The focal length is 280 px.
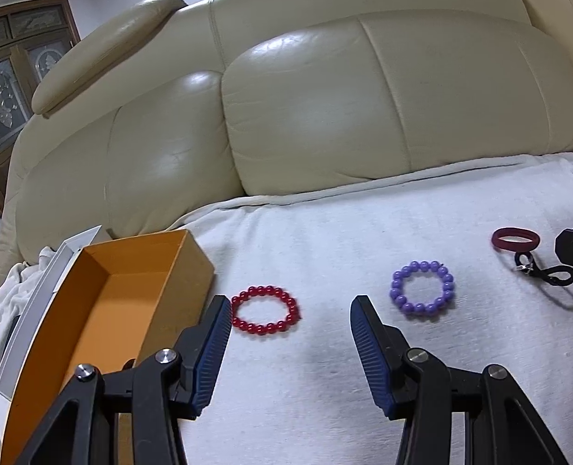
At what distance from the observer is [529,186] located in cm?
25.5

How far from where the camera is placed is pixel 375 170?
13.67 inches

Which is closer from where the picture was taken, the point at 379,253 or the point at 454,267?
the point at 454,267

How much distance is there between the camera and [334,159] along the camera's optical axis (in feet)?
1.17

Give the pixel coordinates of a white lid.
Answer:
(35,318)

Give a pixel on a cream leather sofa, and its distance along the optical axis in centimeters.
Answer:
(335, 106), 34.1 centimeters

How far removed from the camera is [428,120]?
1.022ft

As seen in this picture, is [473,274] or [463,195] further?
[463,195]

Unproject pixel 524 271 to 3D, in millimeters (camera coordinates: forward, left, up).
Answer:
(178, -203, -34)

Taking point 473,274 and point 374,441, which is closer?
point 374,441

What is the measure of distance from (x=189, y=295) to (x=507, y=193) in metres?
0.37

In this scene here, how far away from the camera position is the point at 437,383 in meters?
0.06

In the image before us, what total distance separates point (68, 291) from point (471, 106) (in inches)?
23.05

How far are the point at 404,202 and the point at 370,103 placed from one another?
135 millimetres

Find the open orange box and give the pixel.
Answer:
(58, 378)

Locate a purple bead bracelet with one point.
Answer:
(422, 288)

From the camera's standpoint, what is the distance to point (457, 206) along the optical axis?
27.3 cm

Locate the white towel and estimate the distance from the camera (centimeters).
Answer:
(328,405), 16.5 centimeters

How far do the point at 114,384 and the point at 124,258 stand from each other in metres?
0.30

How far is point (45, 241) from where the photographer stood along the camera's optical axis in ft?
1.57

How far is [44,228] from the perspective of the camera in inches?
18.78

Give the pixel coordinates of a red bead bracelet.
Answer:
[266, 309]

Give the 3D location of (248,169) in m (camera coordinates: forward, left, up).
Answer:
(0.410, 0.056, 0.093)
